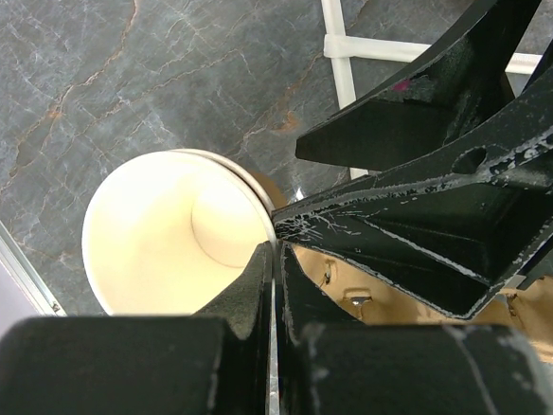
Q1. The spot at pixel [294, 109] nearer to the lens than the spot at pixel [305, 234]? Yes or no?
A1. No.

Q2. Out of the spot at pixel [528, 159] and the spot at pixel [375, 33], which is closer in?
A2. The spot at pixel [528, 159].

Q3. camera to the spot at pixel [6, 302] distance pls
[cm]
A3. Approx. 34.6 cm.

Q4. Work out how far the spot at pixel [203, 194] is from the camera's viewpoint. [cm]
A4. Approx. 19.9 cm.

